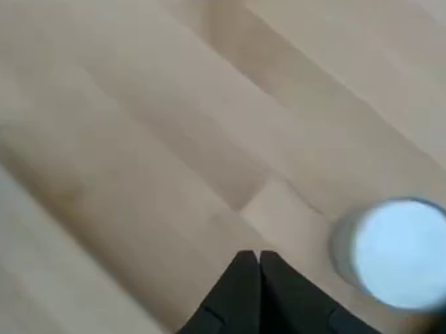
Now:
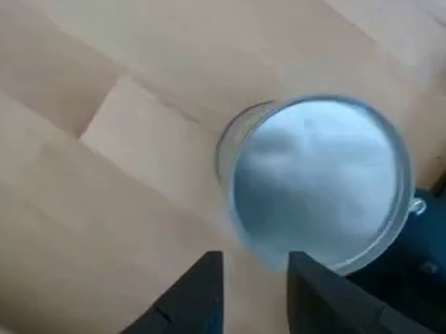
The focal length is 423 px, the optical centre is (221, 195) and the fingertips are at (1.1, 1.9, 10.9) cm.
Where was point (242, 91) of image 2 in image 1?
[354, 198]
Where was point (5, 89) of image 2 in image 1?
[197, 174]
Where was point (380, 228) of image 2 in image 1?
[443, 293]
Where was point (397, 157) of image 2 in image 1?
out of view
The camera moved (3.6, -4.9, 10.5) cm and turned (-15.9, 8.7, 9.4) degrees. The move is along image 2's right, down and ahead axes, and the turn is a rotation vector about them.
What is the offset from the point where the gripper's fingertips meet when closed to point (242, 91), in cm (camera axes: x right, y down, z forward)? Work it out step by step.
In image 1: (354, 198)
Lens distortion: small
With the camera's turn undone = (354, 198) rotated by (15.9, -8.7, -9.4) degrees = (279, 63)
Disparity in x = 279 - 242 = 37 px
Pixels from centre = 279 - 221 = 58 px
Depth = (focal length · move right - pixels from centre · move ahead) / disparity = (423 · 3.6 - 58 · 10.5) / 37 = (1522.8 - 609) / 37 = 913.8 / 37 = 24.7 cm
Right of the camera = (x - centre x) · depth / focal length = (242 - 221) · 24.7 / 423 = 1.2 cm
Down from the camera = (y - centre y) · depth / focal length = (91 - 195) · 24.7 / 423 = -6.1 cm
Offset = (right, down, depth) - fingertips = (1.2, -6.1, 24.7) - (1.1, 1.9, 10.9) = (0.1, -8.0, 13.8) cm
Between the fingers? no
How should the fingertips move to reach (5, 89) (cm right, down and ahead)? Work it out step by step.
In image 1: (197, 174)
Lens distortion: small
With the camera's turn undone = (197, 174) rotated by (15.9, -8.7, -9.4) degrees = (115, 60)
Disparity in x = 115 - 5 = 110 px
Pixels from centre = 115 - 221 = -106 px
Depth = (focal length · move right - pixels from centre · move ahead) / disparity = (423 · 3.6 - (-106) · 10.5) / 110 = (1522.8 - (-1113)) / 110 = 2635.8 / 110 = 24.0 cm
Right of the camera = (x - centre x) · depth / focal length = (5 - 221) · 24.0 / 423 = -12.3 cm
Down from the camera = (y - centre y) · depth / focal length = (89 - 195) · 24.0 / 423 = -6.0 cm
Offset = (right, down, depth) - fingertips = (-12.3, -6.0, 24.0) - (1.1, 1.9, 10.9) = (-13.4, -7.9, 13.1) cm
Between the fingers? no
